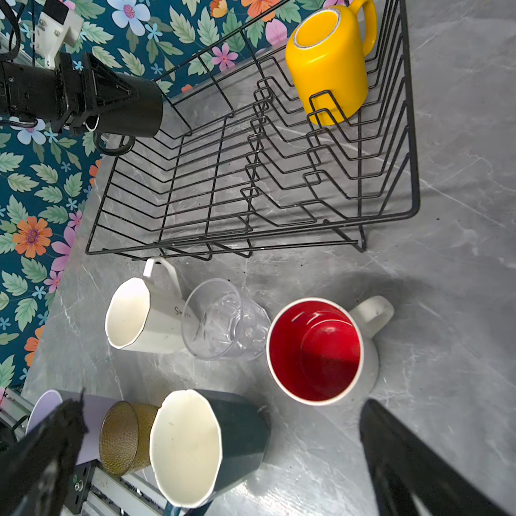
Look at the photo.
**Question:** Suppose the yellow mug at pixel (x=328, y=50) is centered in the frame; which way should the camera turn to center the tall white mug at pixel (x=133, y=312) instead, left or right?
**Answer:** Left

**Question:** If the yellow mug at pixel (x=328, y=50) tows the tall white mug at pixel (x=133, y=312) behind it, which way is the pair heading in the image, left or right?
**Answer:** Right

